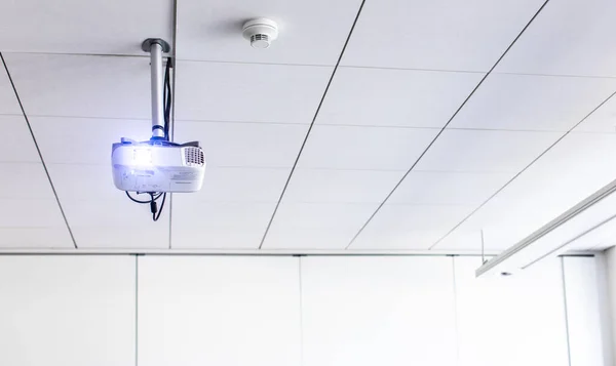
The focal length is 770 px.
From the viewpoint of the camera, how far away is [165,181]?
10.3 ft

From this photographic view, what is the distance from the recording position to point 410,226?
20.4ft

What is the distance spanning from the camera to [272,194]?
528cm

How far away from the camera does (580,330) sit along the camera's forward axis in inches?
276

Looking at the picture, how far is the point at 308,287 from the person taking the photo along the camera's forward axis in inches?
267

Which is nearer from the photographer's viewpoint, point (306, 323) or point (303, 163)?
point (303, 163)

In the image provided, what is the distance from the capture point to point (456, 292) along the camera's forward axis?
23.0 ft

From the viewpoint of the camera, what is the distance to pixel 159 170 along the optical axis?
3.08 meters

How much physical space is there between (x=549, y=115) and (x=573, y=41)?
822 mm

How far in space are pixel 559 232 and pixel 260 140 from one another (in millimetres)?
2281

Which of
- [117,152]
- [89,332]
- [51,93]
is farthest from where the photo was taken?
[89,332]

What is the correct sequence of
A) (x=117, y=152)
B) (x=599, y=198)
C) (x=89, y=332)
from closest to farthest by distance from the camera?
1. (x=117, y=152)
2. (x=599, y=198)
3. (x=89, y=332)

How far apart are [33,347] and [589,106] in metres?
4.63

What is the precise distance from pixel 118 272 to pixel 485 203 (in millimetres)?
3069

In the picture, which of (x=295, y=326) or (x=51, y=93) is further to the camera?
(x=295, y=326)

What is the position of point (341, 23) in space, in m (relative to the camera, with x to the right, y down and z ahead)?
(0.13, -0.65, 3.12)

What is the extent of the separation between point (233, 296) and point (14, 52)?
3755mm

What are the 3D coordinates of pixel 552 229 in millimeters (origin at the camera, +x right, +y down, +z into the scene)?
(1674, 316, 5277)

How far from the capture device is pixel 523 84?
3.76 meters

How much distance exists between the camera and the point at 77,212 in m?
5.52

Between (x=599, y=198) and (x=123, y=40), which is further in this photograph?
(x=599, y=198)

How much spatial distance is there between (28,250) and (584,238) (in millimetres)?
4371

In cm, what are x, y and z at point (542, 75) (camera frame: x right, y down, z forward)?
(112, -51, 368)
